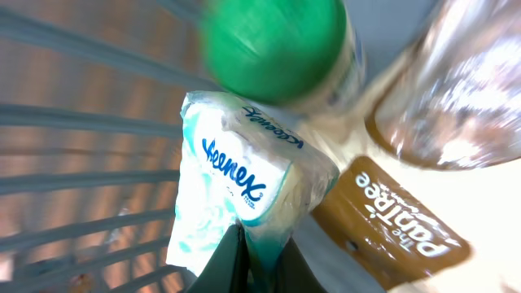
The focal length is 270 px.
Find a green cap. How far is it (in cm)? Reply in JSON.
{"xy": [273, 39], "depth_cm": 11.5}
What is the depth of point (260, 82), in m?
0.122
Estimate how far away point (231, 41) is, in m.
0.125
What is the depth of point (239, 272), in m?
0.069
